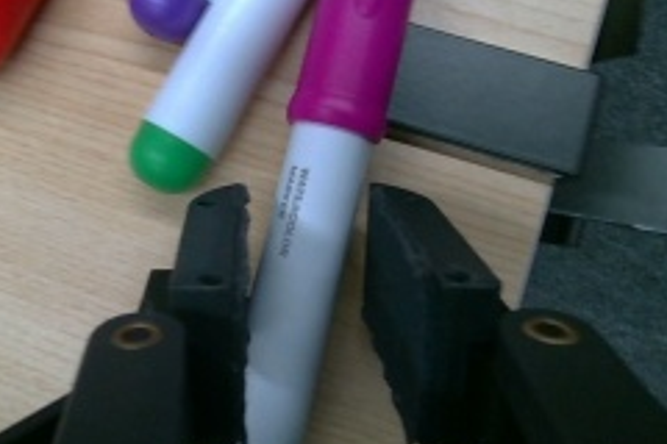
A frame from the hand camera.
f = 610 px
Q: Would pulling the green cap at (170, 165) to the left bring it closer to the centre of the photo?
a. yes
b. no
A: b
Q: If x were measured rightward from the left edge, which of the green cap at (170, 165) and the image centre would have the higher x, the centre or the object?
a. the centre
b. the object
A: a
